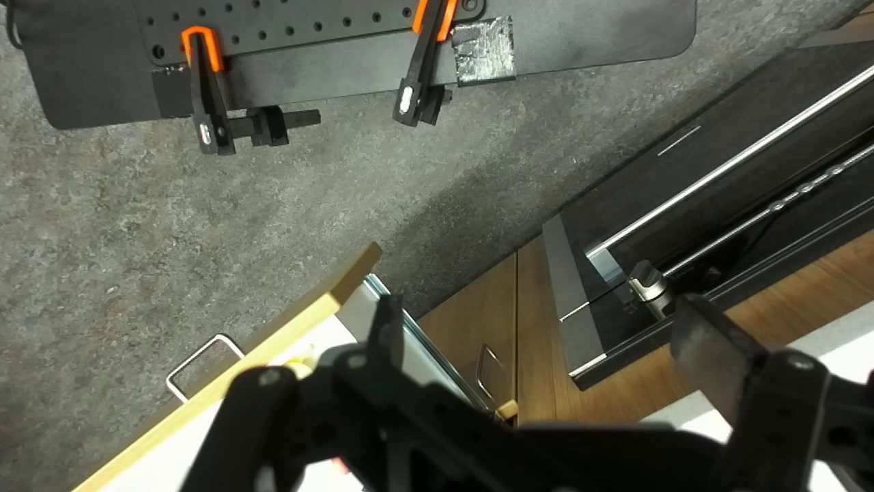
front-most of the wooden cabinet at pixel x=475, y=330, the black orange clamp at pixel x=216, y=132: black orange clamp
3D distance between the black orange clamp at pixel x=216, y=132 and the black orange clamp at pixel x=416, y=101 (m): 0.183
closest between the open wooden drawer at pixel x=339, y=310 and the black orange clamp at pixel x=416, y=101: black orange clamp
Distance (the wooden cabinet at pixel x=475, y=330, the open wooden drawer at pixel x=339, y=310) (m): 0.474
